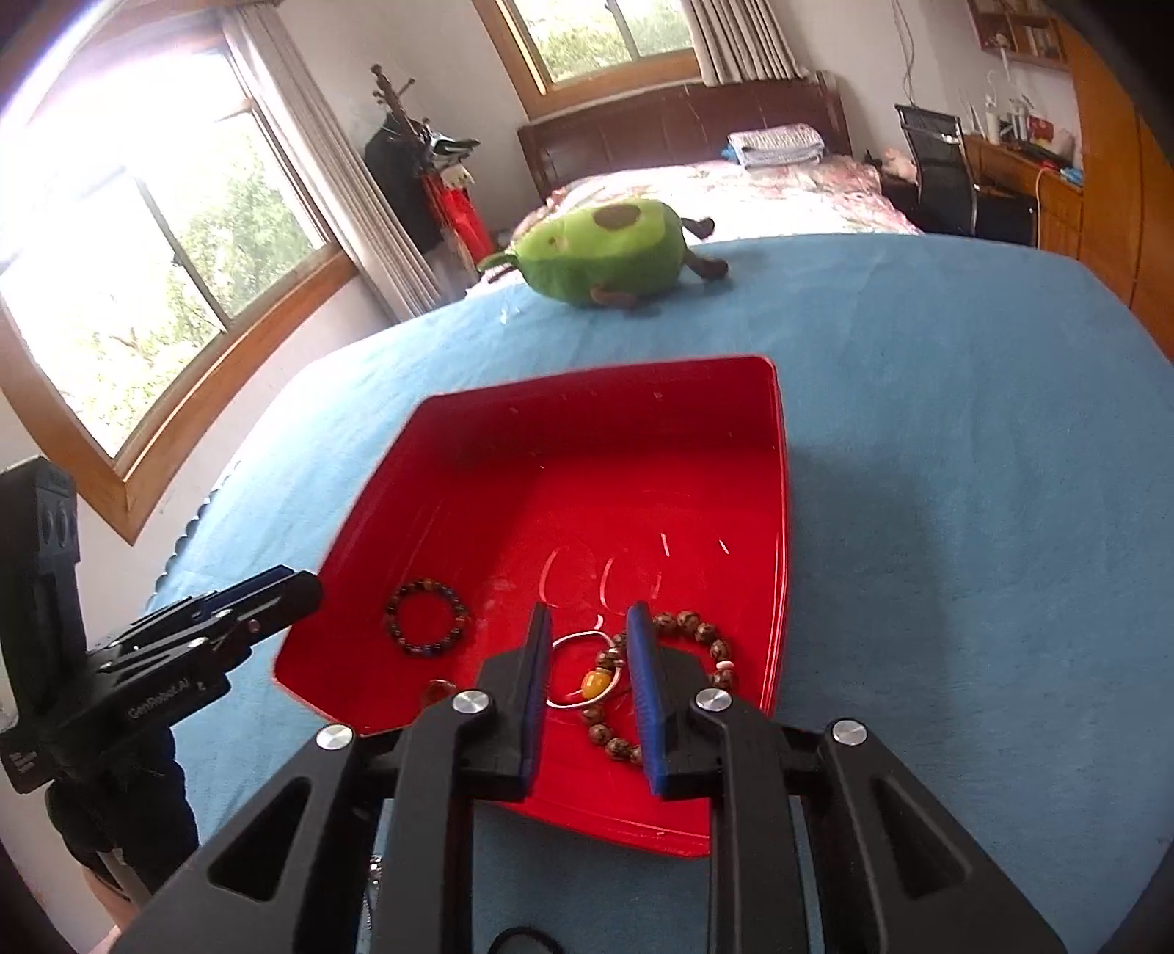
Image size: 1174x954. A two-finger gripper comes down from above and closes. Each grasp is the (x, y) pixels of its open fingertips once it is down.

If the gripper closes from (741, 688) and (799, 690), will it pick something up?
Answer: Yes

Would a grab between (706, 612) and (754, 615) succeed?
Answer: No

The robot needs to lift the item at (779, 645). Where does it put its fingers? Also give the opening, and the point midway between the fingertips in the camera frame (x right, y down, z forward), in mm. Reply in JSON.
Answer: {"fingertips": [[752, 599], [812, 602]], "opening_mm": 25, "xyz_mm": [80, 41, 169]}

